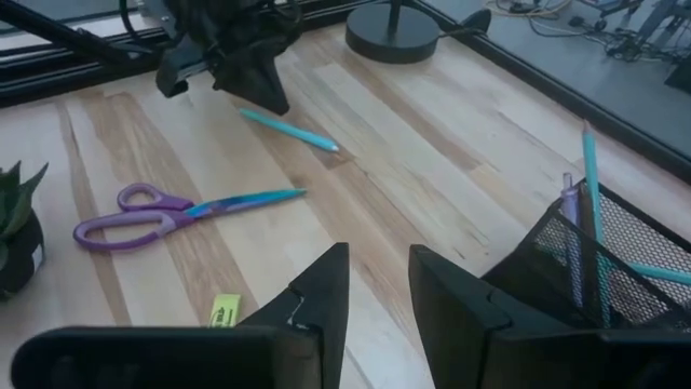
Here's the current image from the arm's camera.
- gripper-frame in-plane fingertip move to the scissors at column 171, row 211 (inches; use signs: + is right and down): -7.0, 2.9
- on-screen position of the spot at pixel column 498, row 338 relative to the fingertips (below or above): below
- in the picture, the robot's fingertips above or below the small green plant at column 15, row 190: below
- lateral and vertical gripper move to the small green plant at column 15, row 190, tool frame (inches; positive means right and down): -9.7, 1.1
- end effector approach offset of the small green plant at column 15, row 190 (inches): 5.3
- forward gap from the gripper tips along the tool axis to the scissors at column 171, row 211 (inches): 8.2
